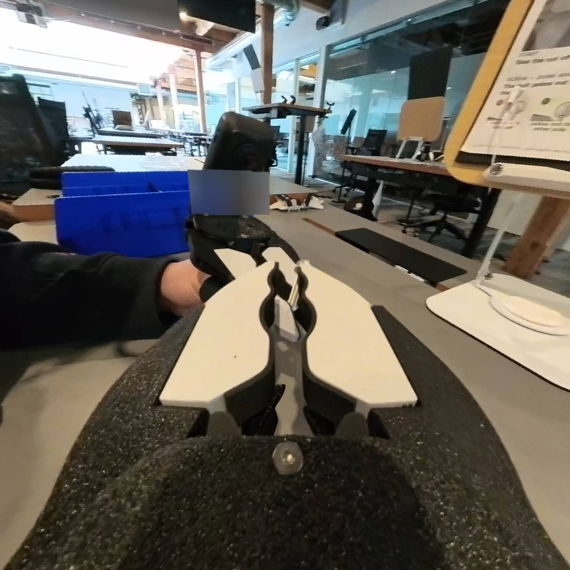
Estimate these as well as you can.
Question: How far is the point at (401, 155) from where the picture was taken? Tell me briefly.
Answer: Its depth is about 1.938 m.

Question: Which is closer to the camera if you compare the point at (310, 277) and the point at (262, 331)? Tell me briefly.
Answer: The point at (262, 331), it seems.

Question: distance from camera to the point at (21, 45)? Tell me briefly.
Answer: 4.403 m, roughly.

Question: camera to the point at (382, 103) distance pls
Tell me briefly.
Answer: Maybe 4.173 m.

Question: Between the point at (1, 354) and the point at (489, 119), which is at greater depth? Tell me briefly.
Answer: That would be the point at (489, 119).

